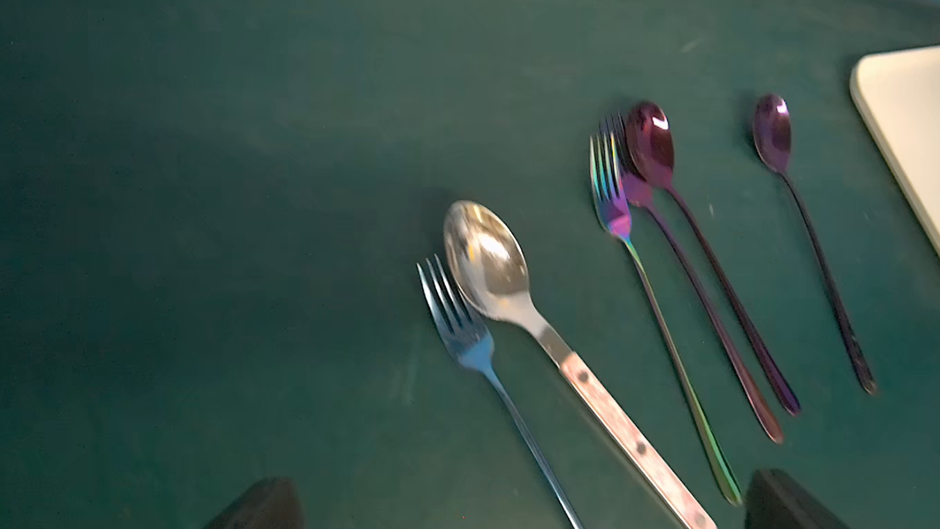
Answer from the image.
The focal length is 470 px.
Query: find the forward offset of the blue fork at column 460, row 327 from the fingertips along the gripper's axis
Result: About 13.1 cm.
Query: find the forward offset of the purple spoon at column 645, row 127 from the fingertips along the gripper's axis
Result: About 23.6 cm.
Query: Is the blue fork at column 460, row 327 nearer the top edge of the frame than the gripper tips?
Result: Yes.
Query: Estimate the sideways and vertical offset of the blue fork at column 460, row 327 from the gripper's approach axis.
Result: Left 3.4 cm and down 7.6 cm.
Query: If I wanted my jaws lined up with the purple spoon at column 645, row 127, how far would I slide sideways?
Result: Right 8.1 cm.
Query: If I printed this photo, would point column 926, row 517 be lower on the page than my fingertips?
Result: Yes.
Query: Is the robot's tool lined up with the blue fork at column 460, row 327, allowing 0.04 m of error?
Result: No.
